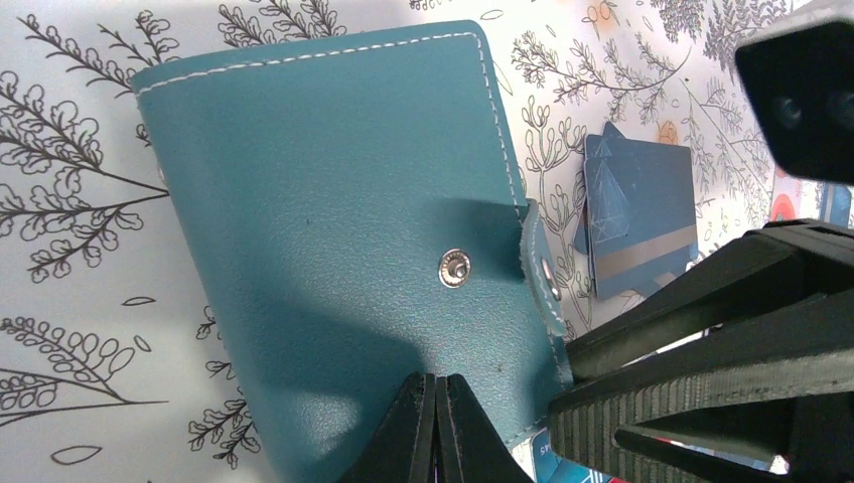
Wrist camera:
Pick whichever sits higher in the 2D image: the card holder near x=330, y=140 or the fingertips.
the card holder near x=330, y=140
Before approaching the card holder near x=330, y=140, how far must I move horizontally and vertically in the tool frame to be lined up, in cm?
left 2.1 cm; up 5.3 cm
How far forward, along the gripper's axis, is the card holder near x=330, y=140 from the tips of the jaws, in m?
0.014 m
